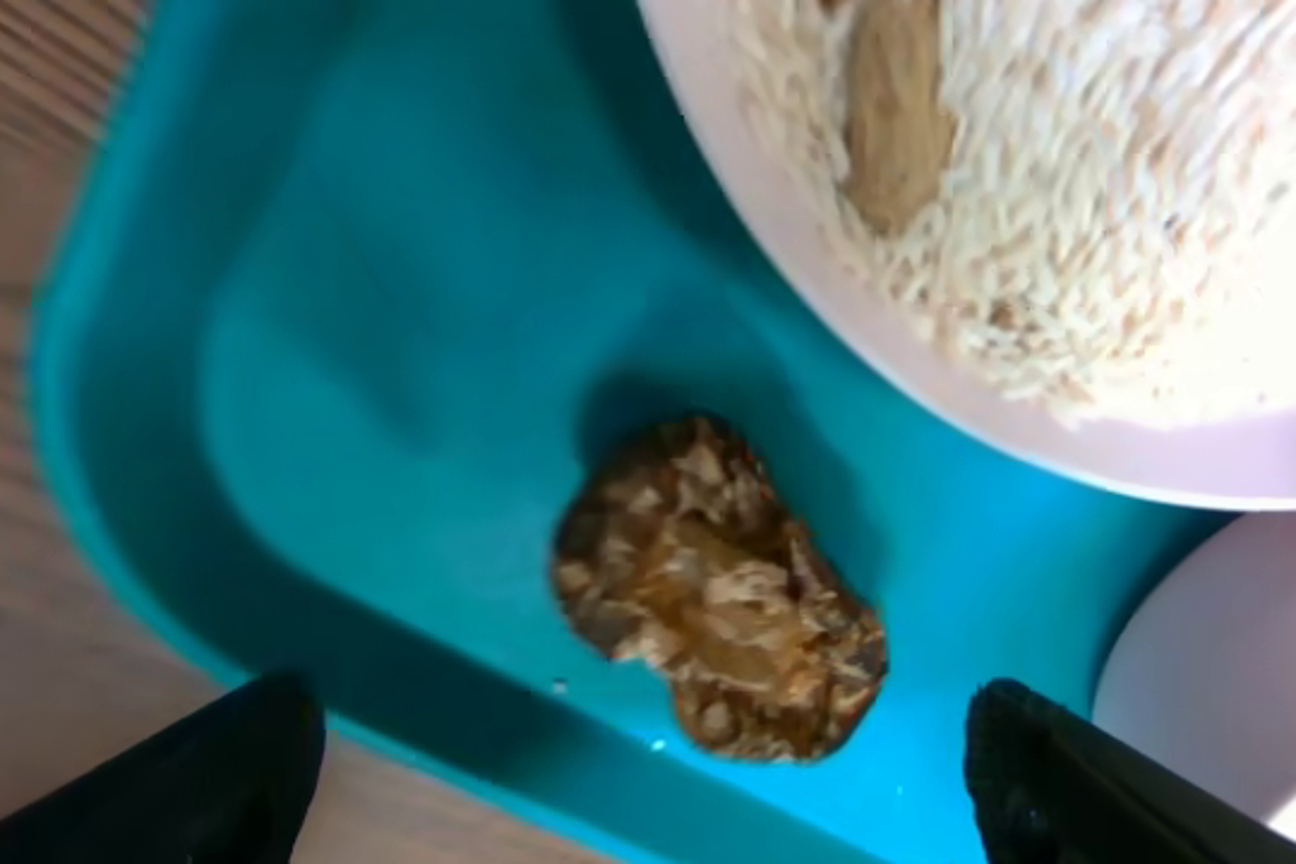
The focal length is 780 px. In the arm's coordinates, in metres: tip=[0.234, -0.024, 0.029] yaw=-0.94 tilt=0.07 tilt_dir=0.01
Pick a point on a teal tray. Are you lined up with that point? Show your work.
Teal tray: at (337, 361)
Where the gripper would land: (636, 611)
Error right in the picture ≈ -0.044 m
Error up in the picture ≈ 0.032 m
Picture right, in the arm's axes = (cos(yaw), sin(yaw)) = (cos(-0.94), sin(-0.94)) = (0.590, -0.808)
Picture up, in the arm's axes = (-sin(yaw), cos(yaw)) = (0.808, 0.590)
Move = error right × picture right + error up × picture up = -0.044 × (0.590, -0.808) + 0.032 × (0.808, 0.590) = (0.000, 0.054) m
New position = tip + move = (0.234, -0.024) + (0.000, 0.054) = (0.234, 0.030) m
Length of the move = √(0.000² + 0.054²) = 0.054 m
Lined up (within 0.02 m)? 0.054 ≥ 0.02, so no
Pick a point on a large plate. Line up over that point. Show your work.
Large plate: at (1222, 418)
Where the gripper would land: (636, 611)
Error right in the picture ≈ 0.090 m
Error up in the picture ≈ 0.025 m
Picture right, in the arm's axes = (cos(yaw), sin(yaw)) = (cos(-0.94), sin(-0.94)) = (0.590, -0.808)
Picture up, in the arm's axes = (-sin(yaw), cos(yaw)) = (0.808, 0.590)
Move = error right × picture right + error up × picture up = 0.090 × (0.590, -0.808) + 0.025 × (0.808, 0.590) = (0.073, -0.058) m
New position = tip + move = (0.234, -0.024) + (0.073, -0.058) = (0.307, -0.082) m
Length of the move = √(0.073² + (-0.058)²) = 0.093 m
Already lined up (within 0.02 m)? 0.093 ≥ 0.02, so no
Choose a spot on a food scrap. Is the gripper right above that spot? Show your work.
Food scrap: at (718, 589)
Where the gripper would land: (636, 611)
Error right in the picture ≈ 0.012 m
Error up in the picture ≈ 0.003 m
Picture right, in the arm's axes = (cos(yaw), sin(yaw)) = (cos(-0.94), sin(-0.94)) = (0.590, -0.808)
Picture up, in the arm's axes = (-sin(yaw), cos(yaw)) = (0.808, 0.590)
Move = error right × picture right + error up × picture up = 0.012 × (0.590, -0.808) + 0.003 × (0.808, 0.590) = (0.010, -0.008) m
New position = tip + move = (0.234, -0.024) + (0.010, -0.008) = (0.244, -0.032) m
Length of the move = √(0.010² + (-0.008)²) = 0.013 m
Lined up (within 0.02 m)? 0.013 < 0.02, so yes
